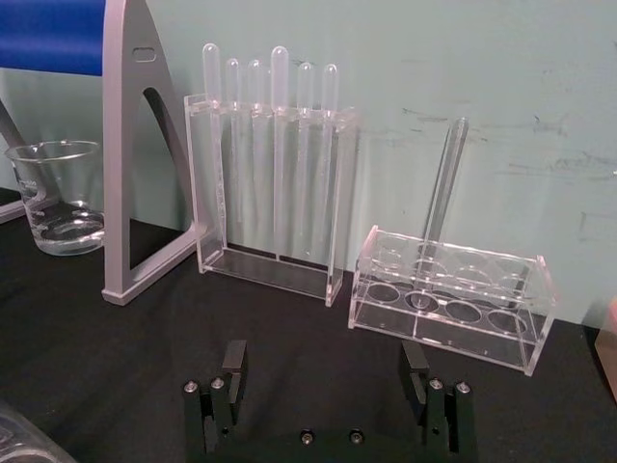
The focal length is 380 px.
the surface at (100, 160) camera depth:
43.4cm.
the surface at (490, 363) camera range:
31.5cm.
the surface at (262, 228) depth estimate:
45.7cm.
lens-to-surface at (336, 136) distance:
36.9cm.
